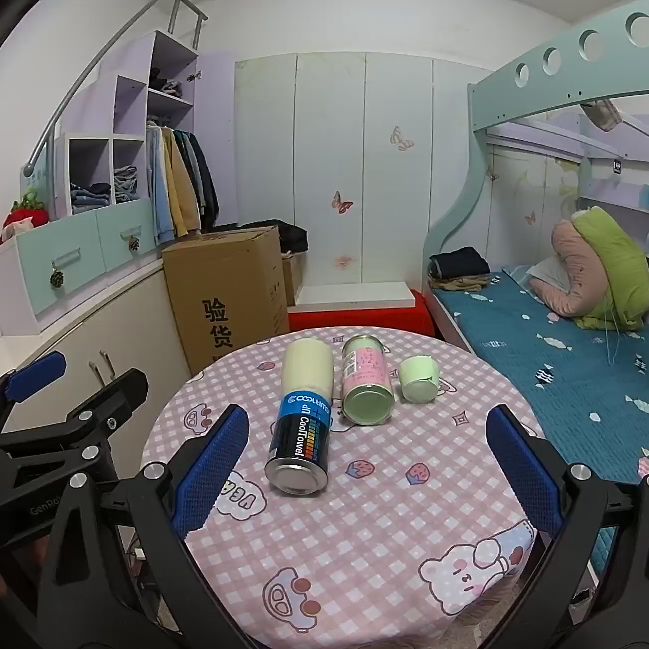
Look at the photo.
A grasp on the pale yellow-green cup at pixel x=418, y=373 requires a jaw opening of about 54 millimeters.
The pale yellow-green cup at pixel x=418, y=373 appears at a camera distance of 411 millimeters.
